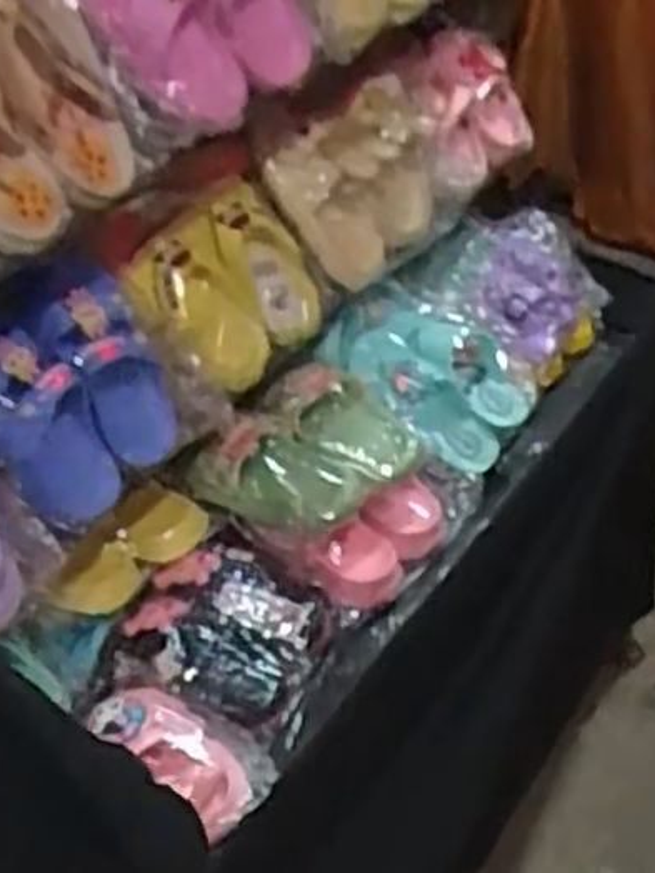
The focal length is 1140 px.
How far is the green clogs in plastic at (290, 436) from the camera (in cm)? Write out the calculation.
Opposite edges: (204, 501), (348, 374)
Actual size ≈ 17.5 cm
Size in the image = √((348 - 204)² + (501 - 374)²) = 192 px
Distance = focal length × actual size / size in the image = 1140 × 17.5 / 192 = 103.9 cm
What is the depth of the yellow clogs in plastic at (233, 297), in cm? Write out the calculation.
Opposite edges: (190, 200), (308, 339)
Actual size ≈ 16.1 cm
Size in the image = √((308 - 190)² + (339 - 200)²) = 182 px
Distance = focal length × actual size / size in the image = 1140 × 16.1 / 182 = 100.8 cm
